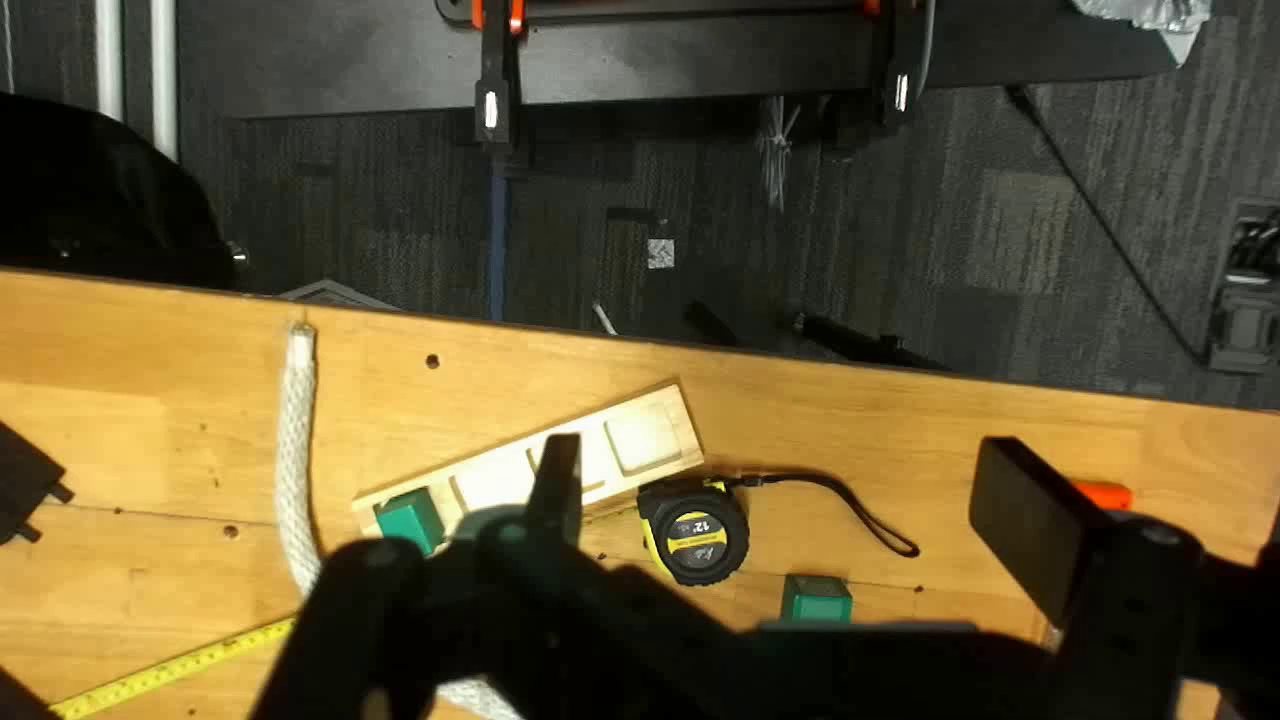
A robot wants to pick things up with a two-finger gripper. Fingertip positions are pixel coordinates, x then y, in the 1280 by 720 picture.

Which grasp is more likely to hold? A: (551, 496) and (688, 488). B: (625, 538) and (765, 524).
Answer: B

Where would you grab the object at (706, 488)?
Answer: [[625, 527], [759, 502]]

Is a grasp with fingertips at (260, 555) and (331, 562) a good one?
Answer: No

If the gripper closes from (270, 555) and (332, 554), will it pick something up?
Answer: No

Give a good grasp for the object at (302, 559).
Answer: [[265, 446], [329, 449]]

